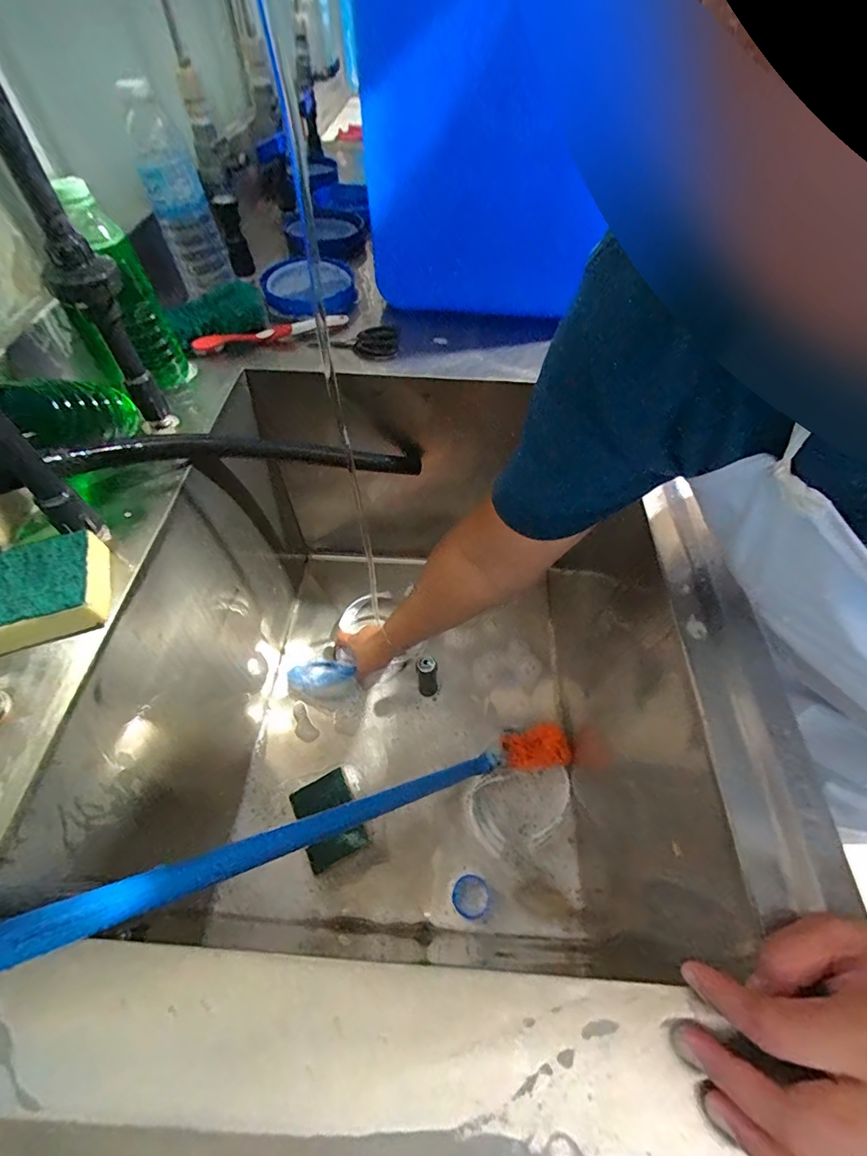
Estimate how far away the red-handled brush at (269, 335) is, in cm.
55.7
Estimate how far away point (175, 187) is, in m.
0.492
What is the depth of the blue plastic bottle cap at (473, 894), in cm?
52.9
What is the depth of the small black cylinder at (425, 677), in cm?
64.2
